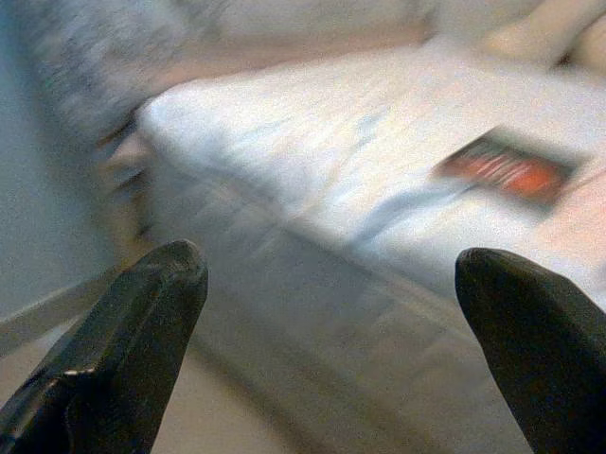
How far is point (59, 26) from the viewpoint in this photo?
641 mm

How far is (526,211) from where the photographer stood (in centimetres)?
45.8

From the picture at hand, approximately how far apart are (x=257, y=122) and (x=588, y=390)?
2.127 feet

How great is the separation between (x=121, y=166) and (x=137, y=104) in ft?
0.41

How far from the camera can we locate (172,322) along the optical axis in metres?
0.08

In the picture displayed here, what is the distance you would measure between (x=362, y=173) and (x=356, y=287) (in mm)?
157

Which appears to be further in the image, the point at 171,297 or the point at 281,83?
the point at 281,83

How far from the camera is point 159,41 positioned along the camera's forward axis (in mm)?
746

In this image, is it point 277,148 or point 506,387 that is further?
point 277,148

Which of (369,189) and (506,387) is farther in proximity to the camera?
(369,189)

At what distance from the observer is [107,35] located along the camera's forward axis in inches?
26.60

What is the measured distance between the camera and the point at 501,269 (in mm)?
83

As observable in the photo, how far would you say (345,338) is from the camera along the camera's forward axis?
0.54 m

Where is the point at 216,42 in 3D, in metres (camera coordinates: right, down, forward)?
(-0.190, -0.402, 0.848)

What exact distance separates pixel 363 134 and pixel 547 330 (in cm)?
60.5

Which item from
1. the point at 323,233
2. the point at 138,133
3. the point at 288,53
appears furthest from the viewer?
the point at 288,53

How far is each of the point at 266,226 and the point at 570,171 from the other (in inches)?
17.44

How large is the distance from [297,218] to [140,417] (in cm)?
44.3

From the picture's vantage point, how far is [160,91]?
2.430 feet

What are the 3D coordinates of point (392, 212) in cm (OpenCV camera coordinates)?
(11.1, -1.5, 47.9)

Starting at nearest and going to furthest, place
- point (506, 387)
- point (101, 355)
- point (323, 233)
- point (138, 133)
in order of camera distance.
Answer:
point (101, 355), point (506, 387), point (323, 233), point (138, 133)

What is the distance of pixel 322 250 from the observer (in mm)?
497

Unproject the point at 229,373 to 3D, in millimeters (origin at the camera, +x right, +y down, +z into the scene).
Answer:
(-164, 335, 872)
